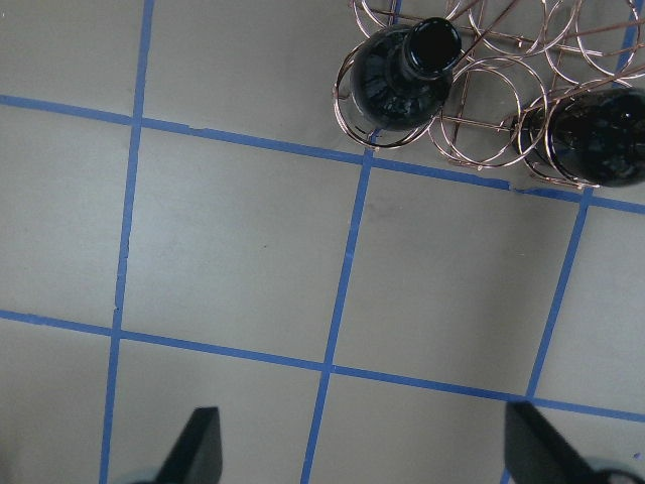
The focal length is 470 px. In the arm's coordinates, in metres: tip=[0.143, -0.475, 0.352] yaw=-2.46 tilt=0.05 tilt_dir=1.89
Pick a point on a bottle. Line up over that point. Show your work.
Bottle: at (413, 96)
Spot straight below the gripper: (342, 250)
Offset right in the image: about 0.045 m
Offset up in the image: about 0.131 m
Image right, in the arm's axes = (cos(yaw), sin(yaw)) = (cos(-2.46), sin(-2.46)) = (-0.777, -0.630)
Image up, in the arm's axes = (-sin(yaw), cos(yaw)) = (0.630, -0.777)
Move = offset right * image right + offset up * image up = 0.045 * (-0.777, -0.630) + 0.131 * (0.630, -0.777) = (0.048, -0.130) m
Target = tip + move = (0.143, -0.475) + (0.048, -0.130) = (0.191, -0.605) m
Distance to move = sqrt(0.048^2 + (-0.130)^2) = 0.139 m
Lined up to begin with (within 0.02 m)? 0.139 >= 0.02, so no
